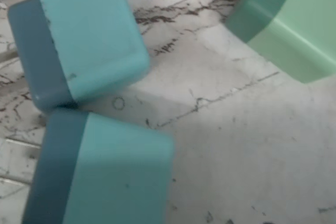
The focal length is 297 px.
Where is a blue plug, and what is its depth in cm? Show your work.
Location: (101, 186)
Edges: (35, 170), (167, 199)
Apparent size = √((167 − 35)² + (199 − 170)²) = 135 px
True size ≈ 4.5 cm
Depth = focal length × true size / apparent size = 297 × 4.5 / 135 = 9.9 cm
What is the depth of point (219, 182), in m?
0.126
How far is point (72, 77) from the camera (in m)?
0.106
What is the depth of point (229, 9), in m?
0.145
